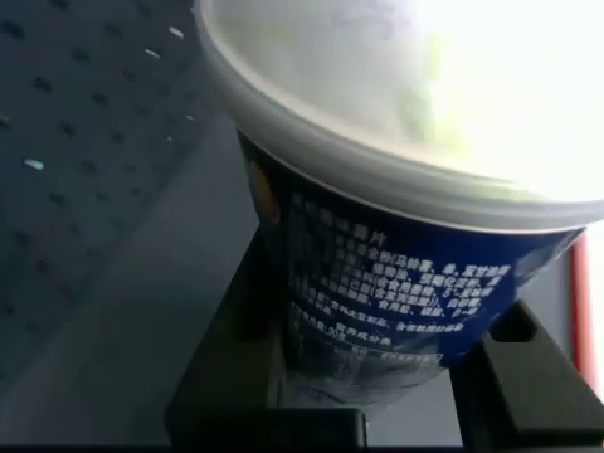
How much distance separates the camera from the point at (131, 423)? Don't use digits.
Answer:
twenty-one centimetres
Of the point at (203, 120) and the point at (126, 264), is the latter farther from the camera? (yes/no)
Answer:
no
So how far away from us is the point at (78, 301) in this picture? Don't use digits.
Answer:
twenty-five centimetres
If you stretched a string from the point at (212, 191) straight to the point at (39, 235), how long would it be? Don't use digits.
Answer:
eleven centimetres
What distance separates the point at (93, 147) from the camera? Don't use digits.
Answer:
twenty-four centimetres
Which is the closer of the two, the point at (39, 235) or the point at (212, 191)?
Answer:
the point at (39, 235)
How far does the point at (126, 264) sit from the point at (203, 120)? Don't use digits.
Answer:
fourteen centimetres
